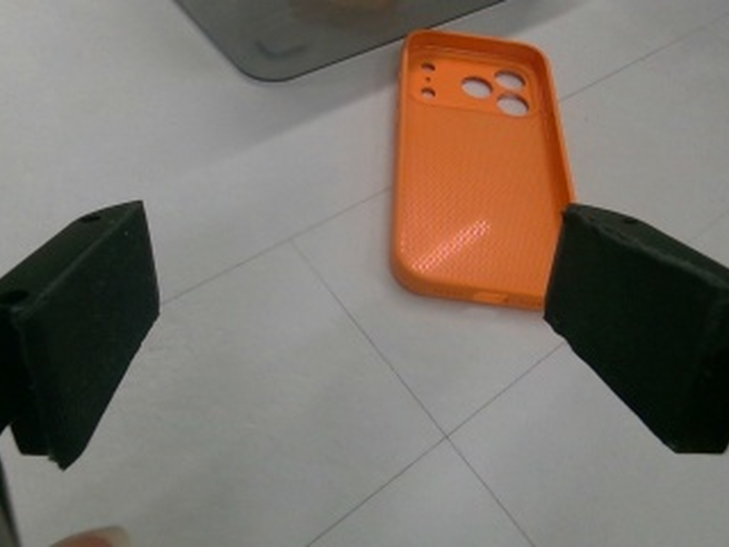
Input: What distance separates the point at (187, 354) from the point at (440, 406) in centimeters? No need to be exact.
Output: approximately 9 cm
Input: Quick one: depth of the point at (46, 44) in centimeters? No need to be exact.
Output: approximately 24 cm
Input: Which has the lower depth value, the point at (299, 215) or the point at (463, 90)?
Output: the point at (299, 215)
